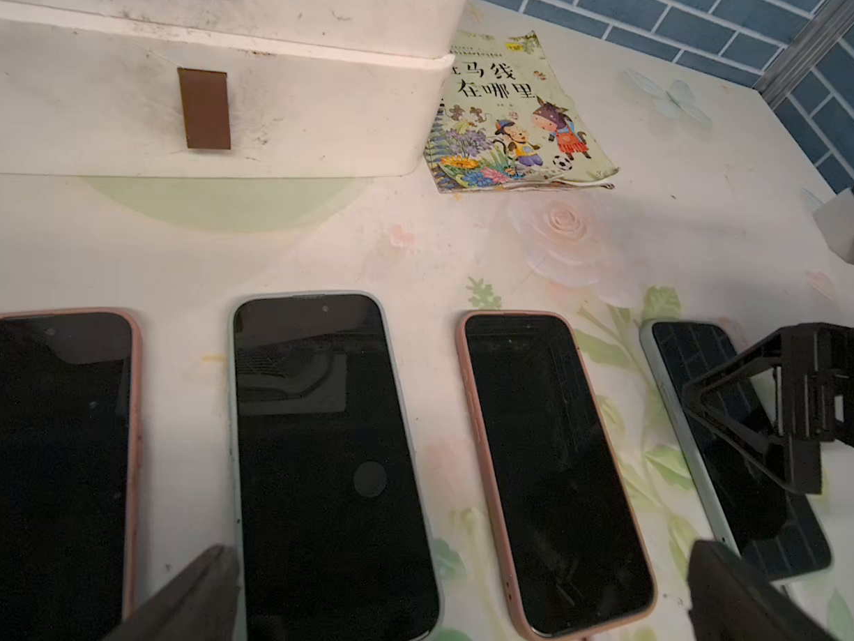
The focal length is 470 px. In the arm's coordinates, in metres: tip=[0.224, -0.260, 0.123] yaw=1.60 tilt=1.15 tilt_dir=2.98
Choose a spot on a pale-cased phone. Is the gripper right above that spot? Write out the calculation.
Pale-cased phone: at (328, 459)
Where the gripper would land: (353, 602)
Gap right in the image ≈ -0.018 m
Gap up in the image ≈ 0.048 m
Image right, in the arm's axes = (cos(yaw), sin(yaw)) = (cos(1.60), sin(1.60)) = (-0.029, 1.000)
Image up, in the arm's axes = (-sin(yaw), cos(yaw)) = (-1.000, -0.029)
Move = gap right * image right + gap up * image up = -0.018 * (-0.029, 1.000) + 0.048 * (-1.000, -0.029) = (-0.047, -0.019) m
Goal = tip + move = (0.224, -0.260) + (-0.047, -0.019) = (0.177, -0.279) m
Distance to move = sqrt((-0.047)^2 + (-0.019)^2) = 0.051 m
Lined up (within 0.02 m)? 0.051 >= 0.02, so no
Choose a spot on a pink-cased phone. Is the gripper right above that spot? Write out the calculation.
Pink-cased phone: at (556, 475)
Where the gripper would land: (353, 602)
Gap right in the image ≈ 0.093 m
Gap up in the image ≈ 0.052 m
Image right, in the arm's axes = (cos(yaw), sin(yaw)) = (cos(1.60), sin(1.60)) = (-0.029, 1.000)
Image up, in the arm's axes = (-sin(yaw), cos(yaw)) = (-1.000, -0.029)
Move = gap right * image right + gap up * image up = 0.093 * (-0.029, 1.000) + 0.052 * (-1.000, -0.029) = (-0.055, 0.091) m
Goal = tip + move = (0.224, -0.260) + (-0.055, 0.091) = (0.169, -0.169) m
Distance to move = sqrt((-0.055)^2 + 0.091^2) = 0.106 m
Lined up (within 0.02 m)? 0.106 >= 0.02, so no
